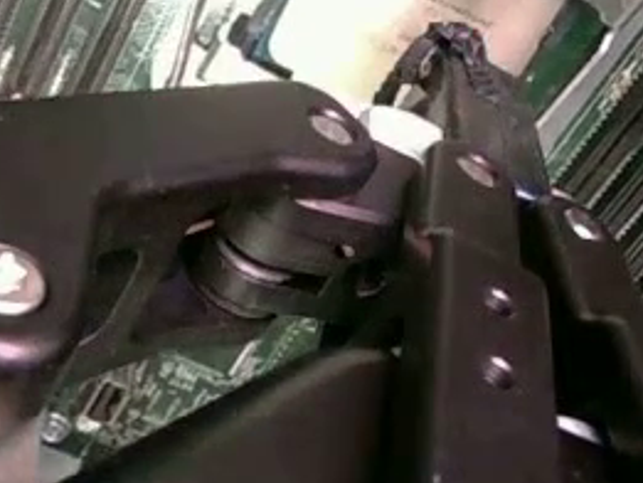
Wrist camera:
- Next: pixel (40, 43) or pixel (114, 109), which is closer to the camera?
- pixel (114, 109)
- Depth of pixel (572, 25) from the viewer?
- 0.17 m
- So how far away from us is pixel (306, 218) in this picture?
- 0.11 m
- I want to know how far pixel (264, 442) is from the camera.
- 0.08 m
